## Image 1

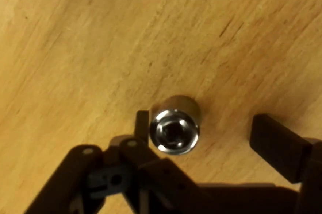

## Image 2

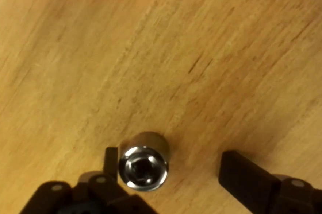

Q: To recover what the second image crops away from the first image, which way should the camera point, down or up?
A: down
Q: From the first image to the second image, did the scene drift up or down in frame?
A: down
